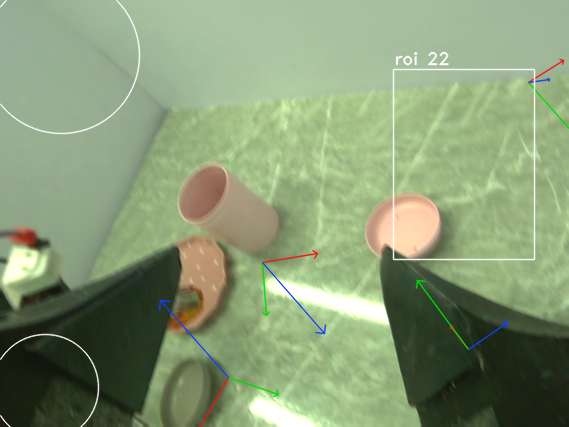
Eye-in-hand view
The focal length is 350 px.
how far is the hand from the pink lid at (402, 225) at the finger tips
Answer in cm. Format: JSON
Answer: {"value_cm": 42.6}
